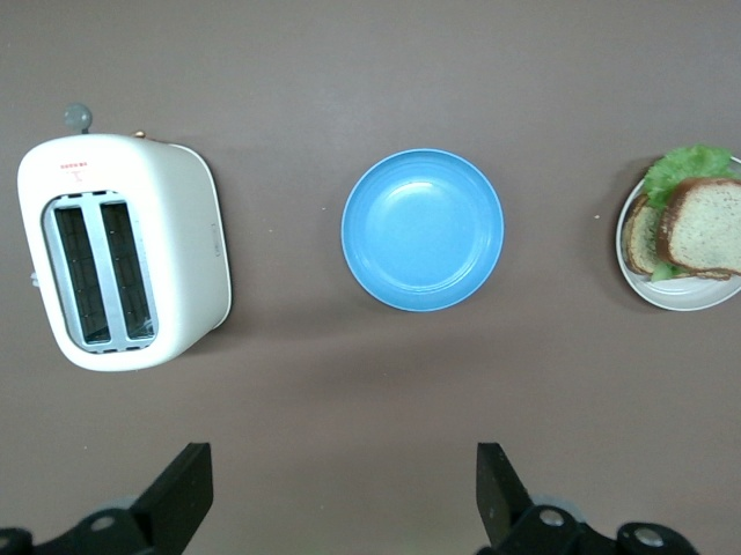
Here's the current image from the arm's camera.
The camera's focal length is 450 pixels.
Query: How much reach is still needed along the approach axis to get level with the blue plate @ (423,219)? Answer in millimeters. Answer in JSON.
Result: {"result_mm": 408}
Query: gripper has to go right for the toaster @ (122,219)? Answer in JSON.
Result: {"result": false}
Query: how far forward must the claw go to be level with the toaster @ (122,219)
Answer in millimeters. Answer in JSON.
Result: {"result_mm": 268}
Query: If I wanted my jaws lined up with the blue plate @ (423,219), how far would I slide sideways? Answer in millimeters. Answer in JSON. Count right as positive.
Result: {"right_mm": 70}
